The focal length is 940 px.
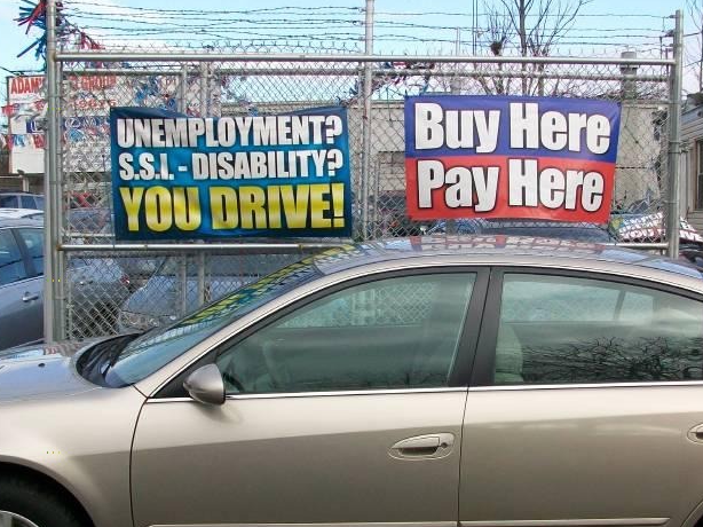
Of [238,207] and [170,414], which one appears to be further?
[238,207]

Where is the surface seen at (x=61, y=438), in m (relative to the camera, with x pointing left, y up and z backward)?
(1.04, -0.63, -3.40)

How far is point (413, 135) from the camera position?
662 cm

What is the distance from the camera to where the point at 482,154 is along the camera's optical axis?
261 inches

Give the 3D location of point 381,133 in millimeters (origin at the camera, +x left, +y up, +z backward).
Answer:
(-220, 925, -6760)

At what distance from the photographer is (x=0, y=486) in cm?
342

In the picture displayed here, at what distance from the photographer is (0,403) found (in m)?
3.51

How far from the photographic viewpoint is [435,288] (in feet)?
11.9

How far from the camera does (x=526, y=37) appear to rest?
13579 mm

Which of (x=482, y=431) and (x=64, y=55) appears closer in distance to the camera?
(x=482, y=431)

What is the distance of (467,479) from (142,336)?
181 centimetres

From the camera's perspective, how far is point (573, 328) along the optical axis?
11.7 feet

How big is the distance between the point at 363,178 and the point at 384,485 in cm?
371

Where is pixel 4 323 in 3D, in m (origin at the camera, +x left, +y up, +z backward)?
(2.79, -0.49, -7.69)

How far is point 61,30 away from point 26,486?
4215mm

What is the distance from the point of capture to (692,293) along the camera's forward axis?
356cm

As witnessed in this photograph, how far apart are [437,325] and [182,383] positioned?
0.98 m

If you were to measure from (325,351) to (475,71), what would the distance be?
3621 millimetres

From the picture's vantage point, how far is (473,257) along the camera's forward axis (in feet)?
12.0

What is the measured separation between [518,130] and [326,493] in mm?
3944

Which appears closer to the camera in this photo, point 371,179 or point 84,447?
point 84,447
